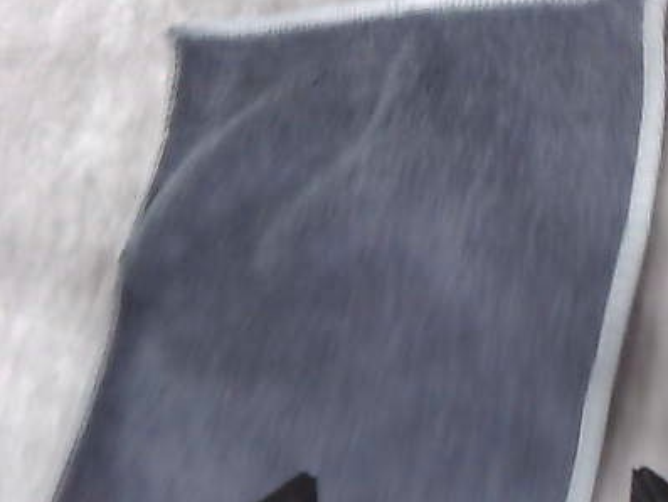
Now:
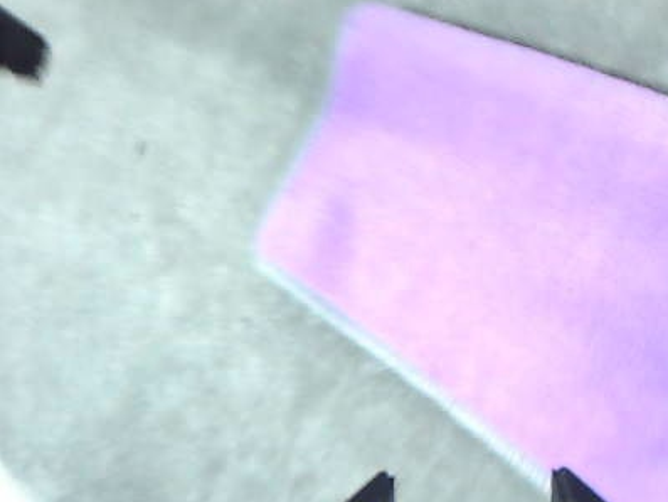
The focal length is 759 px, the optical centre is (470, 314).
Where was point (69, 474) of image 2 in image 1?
out of view
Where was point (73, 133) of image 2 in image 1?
out of view
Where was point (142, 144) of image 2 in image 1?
out of view
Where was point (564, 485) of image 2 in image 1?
on the gripper
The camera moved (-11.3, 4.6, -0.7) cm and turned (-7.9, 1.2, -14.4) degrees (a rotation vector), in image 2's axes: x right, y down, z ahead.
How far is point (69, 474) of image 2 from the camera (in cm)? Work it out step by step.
Match in image 1: out of view, so can't triangulate
Depth ≈ 37.9 cm
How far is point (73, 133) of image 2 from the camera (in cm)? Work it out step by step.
Match in image 1: out of view, so can't triangulate
Depth ≈ 44.2 cm
